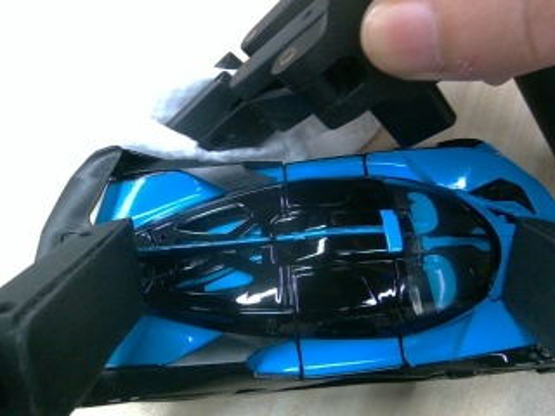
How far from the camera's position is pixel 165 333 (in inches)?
3.31

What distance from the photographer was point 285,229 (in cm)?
9.0

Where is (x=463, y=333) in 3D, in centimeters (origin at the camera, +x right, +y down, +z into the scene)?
(4.4, 3.0, 8.7)

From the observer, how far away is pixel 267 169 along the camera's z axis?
0.357ft

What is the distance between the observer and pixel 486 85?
0.16 m

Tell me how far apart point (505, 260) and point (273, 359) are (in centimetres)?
5.8

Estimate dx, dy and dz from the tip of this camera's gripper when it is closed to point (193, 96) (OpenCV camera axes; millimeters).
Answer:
(-38, -42, 3)

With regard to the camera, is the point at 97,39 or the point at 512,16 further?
the point at 97,39

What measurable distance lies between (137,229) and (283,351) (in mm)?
46

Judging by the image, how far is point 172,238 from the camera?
3.61 inches

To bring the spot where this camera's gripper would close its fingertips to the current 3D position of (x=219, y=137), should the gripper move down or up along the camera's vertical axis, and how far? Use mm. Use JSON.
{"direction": "up", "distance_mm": 29}

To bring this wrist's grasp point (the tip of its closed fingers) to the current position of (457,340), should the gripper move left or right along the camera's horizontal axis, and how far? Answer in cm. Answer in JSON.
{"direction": "right", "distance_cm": 3.1}

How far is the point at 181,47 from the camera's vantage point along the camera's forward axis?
0.18m

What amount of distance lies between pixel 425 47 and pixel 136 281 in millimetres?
74

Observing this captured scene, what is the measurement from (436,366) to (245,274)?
1.98 inches

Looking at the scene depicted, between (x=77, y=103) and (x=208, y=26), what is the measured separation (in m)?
0.07

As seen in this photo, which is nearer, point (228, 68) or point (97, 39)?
point (228, 68)

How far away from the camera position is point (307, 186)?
0.10 metres

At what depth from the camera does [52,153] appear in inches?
6.09

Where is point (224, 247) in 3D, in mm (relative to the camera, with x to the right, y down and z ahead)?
(-13, 9, 90)

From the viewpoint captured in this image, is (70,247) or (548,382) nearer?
(70,247)

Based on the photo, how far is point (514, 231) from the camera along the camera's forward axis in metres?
0.09

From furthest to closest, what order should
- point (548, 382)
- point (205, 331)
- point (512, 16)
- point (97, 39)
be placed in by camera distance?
1. point (97, 39)
2. point (548, 382)
3. point (205, 331)
4. point (512, 16)

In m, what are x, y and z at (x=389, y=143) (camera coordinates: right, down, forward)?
(0.044, -0.025, 0.146)

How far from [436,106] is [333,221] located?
0.142ft

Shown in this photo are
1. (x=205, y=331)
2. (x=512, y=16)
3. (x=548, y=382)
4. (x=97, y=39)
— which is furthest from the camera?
(x=97, y=39)

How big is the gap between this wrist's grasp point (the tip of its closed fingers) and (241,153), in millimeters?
35
